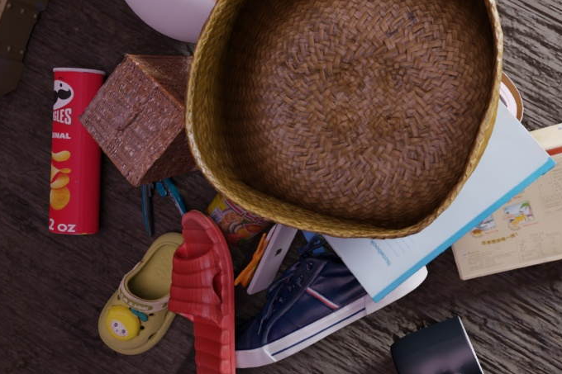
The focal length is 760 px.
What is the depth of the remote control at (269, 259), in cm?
97.6
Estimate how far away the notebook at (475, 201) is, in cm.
86.7
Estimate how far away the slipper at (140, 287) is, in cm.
102.2
